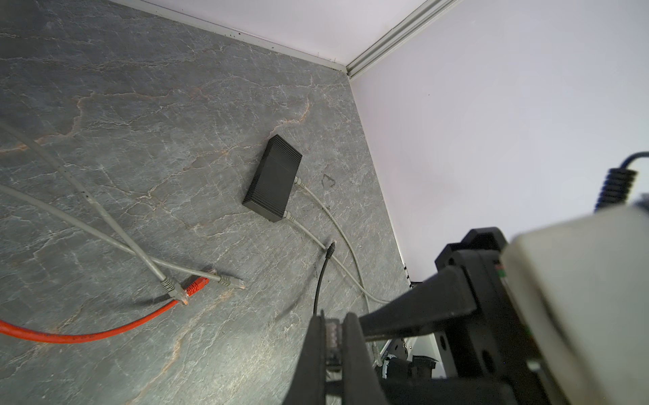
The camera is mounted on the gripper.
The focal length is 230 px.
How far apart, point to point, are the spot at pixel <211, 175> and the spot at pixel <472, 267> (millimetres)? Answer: approx. 357 millimetres
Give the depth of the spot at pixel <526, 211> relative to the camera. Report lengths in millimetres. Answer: approx. 579 millimetres
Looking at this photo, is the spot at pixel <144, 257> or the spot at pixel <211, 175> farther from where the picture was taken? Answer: the spot at pixel <211, 175>
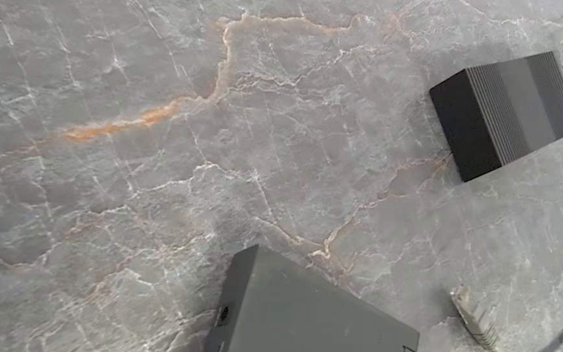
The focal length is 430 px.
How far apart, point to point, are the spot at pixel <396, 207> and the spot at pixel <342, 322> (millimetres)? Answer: approx. 101 millimetres
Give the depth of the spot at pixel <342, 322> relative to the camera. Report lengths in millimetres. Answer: approx. 191 millimetres
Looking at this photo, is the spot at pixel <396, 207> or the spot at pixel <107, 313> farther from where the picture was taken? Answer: the spot at pixel <396, 207>
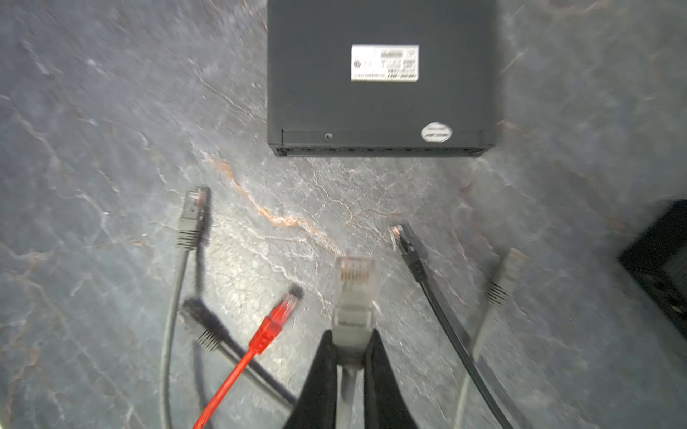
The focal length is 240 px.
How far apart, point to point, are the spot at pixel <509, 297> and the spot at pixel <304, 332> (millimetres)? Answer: approx. 165 millimetres
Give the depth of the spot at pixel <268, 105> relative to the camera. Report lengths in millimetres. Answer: approx. 165 millimetres
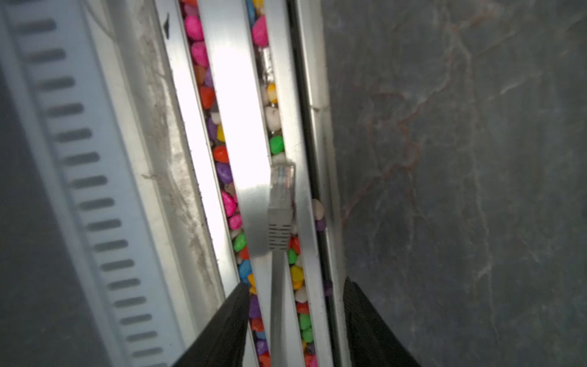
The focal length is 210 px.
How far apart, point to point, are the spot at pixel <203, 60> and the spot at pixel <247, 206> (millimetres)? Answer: approx. 72 millimetres
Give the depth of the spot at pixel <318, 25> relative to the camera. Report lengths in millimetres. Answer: approx. 99 millimetres
